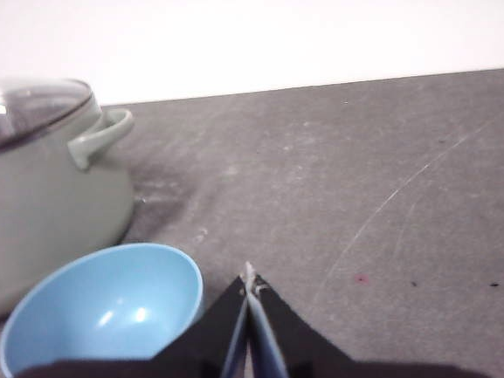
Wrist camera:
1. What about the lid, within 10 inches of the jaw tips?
Nope.
